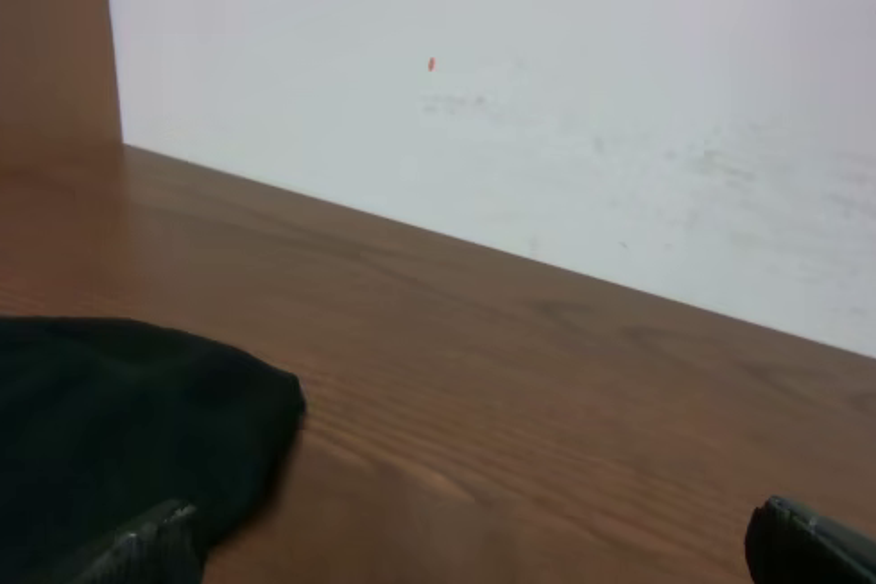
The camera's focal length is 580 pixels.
> Robot, how far forward along the gripper's pointing direction is the fabric at <83, 420> from your fingertips?
[a] 13.8cm
[b] 3.1cm
[c] 29.0cm
[d] 6.5cm
a
> The fabric at <83, 420> on the left side of the tool?
[a] Yes
[b] No
a
